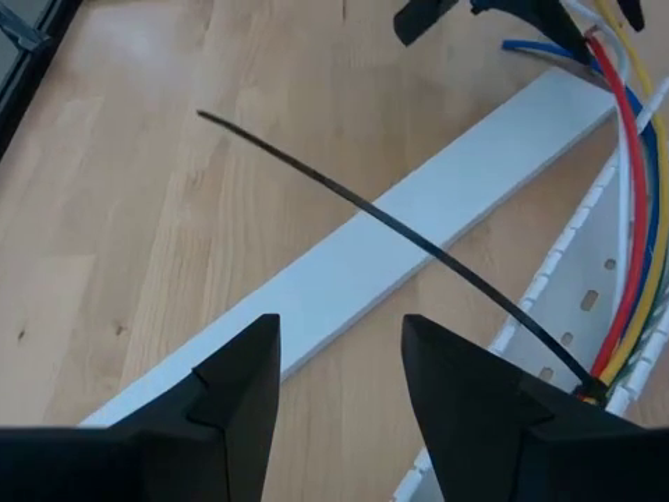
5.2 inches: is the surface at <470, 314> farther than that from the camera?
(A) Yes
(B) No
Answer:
(A)
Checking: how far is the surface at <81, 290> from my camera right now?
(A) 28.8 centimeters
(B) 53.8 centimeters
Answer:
(A)
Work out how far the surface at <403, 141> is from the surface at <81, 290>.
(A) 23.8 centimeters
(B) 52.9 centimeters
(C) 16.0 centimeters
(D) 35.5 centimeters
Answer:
(A)
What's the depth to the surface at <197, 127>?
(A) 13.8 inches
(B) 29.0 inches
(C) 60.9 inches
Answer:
(A)
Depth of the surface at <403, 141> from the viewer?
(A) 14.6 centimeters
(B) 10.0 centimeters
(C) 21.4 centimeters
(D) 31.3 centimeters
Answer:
(D)
